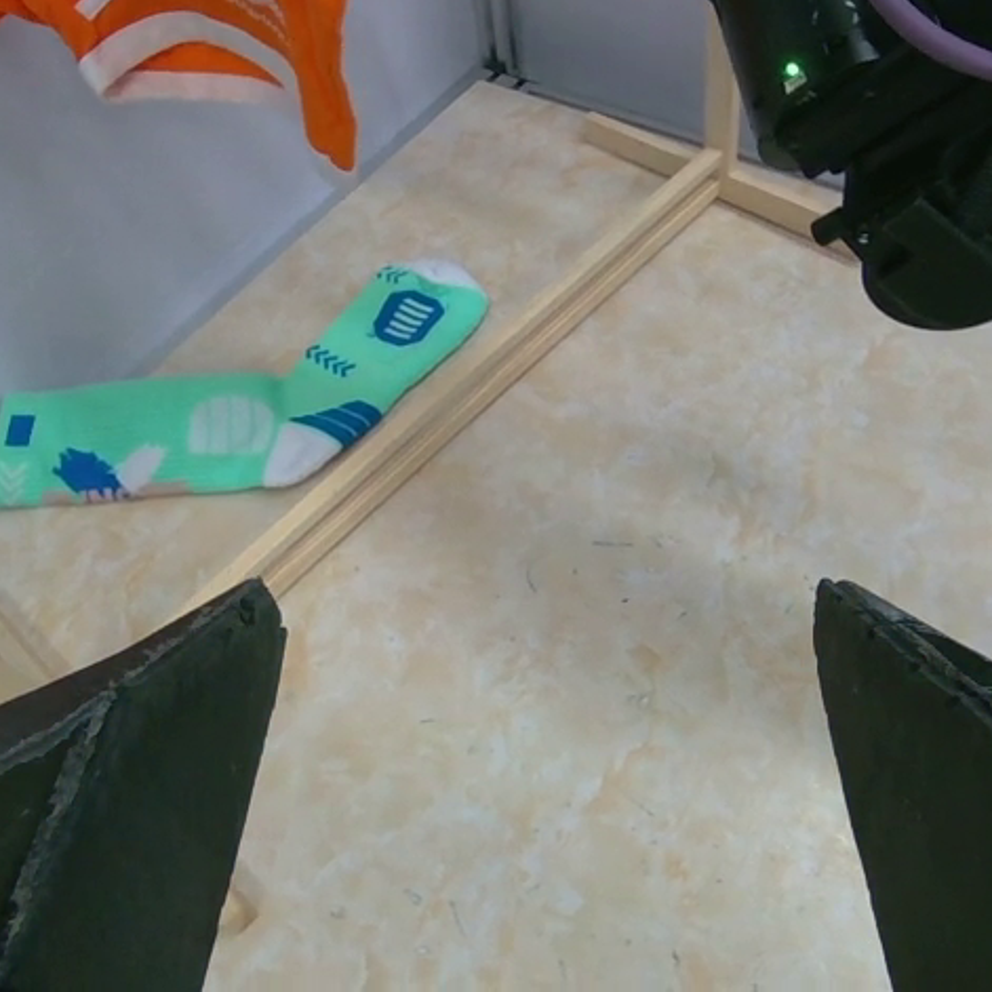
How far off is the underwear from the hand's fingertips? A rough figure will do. Estimated at 0.42 meters.
